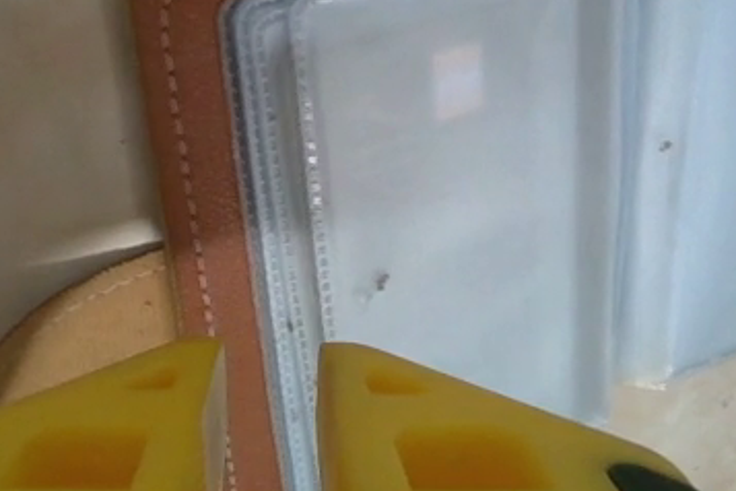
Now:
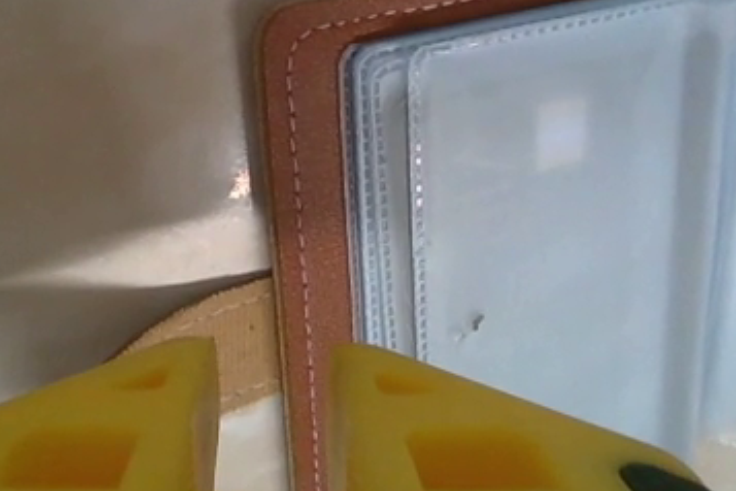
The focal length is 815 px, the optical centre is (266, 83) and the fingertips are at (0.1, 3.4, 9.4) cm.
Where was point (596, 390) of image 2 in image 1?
[509, 342]
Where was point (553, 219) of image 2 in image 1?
[454, 171]
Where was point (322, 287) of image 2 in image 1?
[218, 256]
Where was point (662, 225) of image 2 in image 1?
[566, 171]
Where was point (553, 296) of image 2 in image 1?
[459, 250]
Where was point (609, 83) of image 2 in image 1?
[503, 27]
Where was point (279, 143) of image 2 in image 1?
[159, 104]
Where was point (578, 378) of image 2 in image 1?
[490, 332]
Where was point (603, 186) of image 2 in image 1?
[503, 134]
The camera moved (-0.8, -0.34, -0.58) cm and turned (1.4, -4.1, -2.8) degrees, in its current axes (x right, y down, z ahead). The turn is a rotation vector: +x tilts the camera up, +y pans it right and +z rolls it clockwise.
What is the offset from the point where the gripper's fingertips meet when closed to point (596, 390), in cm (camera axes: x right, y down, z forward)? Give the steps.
Same point in image 1: (509, 342)
Lens distortion: small
With the camera's turn undone = (509, 342) rotated by (-1.4, 4.1, 2.8) degrees = (562, 384)
Shift in x = 562 - 596 = -34 px
Pixels from centre = 562 - 266 = 296 px
Depth = (focal length * move right - pixels from centre * move ahead) / shift = (815 * (-0.8) - 296 * (-0.58)) / (-34) = (-652 - (-171.68)) / (-34) = -480.32 / (-34) = 14.1 cm
Right of the camera = (x - centre x) * depth / focal length = (596 - 266) * 14.1 / 815 = 5.7 cm
Down from the camera = (y - centre y) * depth / focal length = (390 - 83) * 14.1 / 815 = 5.3 cm
Offset = (right, down, depth) - fingertips = (5.7, 5.3, 14.1) - (0.1, 3.4, 9.4) = (5.6, 1.9, 4.7) cm
If I closed now, would that point be between the fingertips? no
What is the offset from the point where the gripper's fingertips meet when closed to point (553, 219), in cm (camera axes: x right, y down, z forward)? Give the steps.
Same point in image 1: (454, 171)
Lens distortion: small
With the camera's turn undone = (454, 171) rotated by (-1.4, 4.1, 2.8) degrees = (512, 204)
Shift in x = 512 - 553 = -41 px
Pixels from centre = 512 - 266 = 246 px
Depth = (focal length * move right - pixels from centre * move ahead) / shift = (815 * (-0.8) - 246 * (-0.58)) / (-41) = (-652 - (-142.68)) / (-41) = -509.32 / (-41) = 12.4 cm
Right of the camera = (x - centre x) * depth / focal length = (553 - 266) * 12.4 / 815 = 4.4 cm
Down from the camera = (y - centre y) * depth / focal length = (219 - 83) * 12.4 / 815 = 2.1 cm
Offset = (right, down, depth) - fingertips = (4.4, 2.1, 12.4) - (0.1, 3.4, 9.4) = (4.3, -1.3, 3.0) cm
If I closed now, would that point be between the fingertips? no
